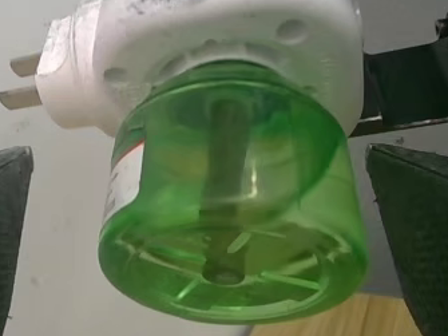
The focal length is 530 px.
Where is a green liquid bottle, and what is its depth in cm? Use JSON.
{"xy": [233, 225], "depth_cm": 8.0}
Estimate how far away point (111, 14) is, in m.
0.10
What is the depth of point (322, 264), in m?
0.09
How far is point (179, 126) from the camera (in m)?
0.09
